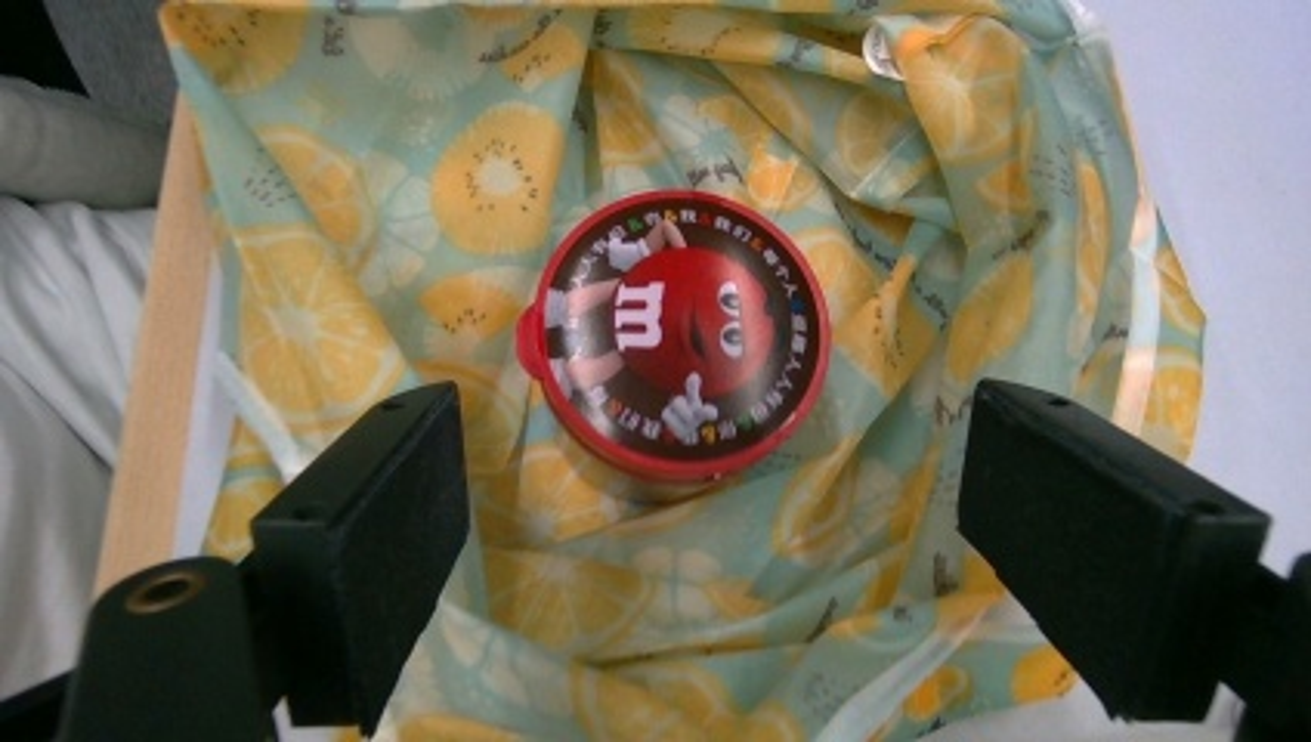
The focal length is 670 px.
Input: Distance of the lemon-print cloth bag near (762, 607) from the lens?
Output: 17.4 cm.
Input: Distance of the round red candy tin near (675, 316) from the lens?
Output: 14.1 cm.
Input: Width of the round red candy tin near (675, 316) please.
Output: 6.3 cm.
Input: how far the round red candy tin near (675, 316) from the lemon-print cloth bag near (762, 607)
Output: 8.3 cm.
